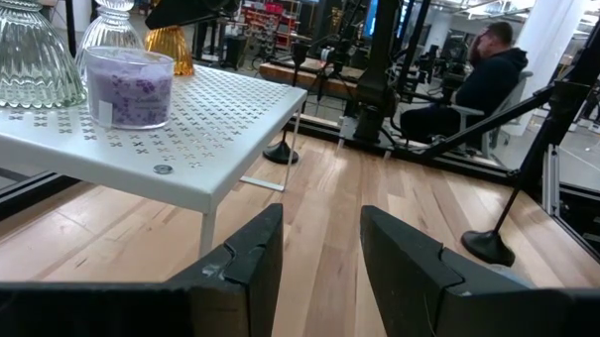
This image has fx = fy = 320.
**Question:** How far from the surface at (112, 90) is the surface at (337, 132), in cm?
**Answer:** Looks like 66 centimeters.

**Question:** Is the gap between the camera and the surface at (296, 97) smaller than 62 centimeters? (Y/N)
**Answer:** Y

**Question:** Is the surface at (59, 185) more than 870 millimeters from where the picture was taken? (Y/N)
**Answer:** N

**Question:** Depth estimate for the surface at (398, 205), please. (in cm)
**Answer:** The surface at (398, 205) sits about 55 centimeters away.

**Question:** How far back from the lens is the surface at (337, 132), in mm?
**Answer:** Its depth is about 827 millimeters.

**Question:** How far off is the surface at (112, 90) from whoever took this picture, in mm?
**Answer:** Depth: 205 millimeters.

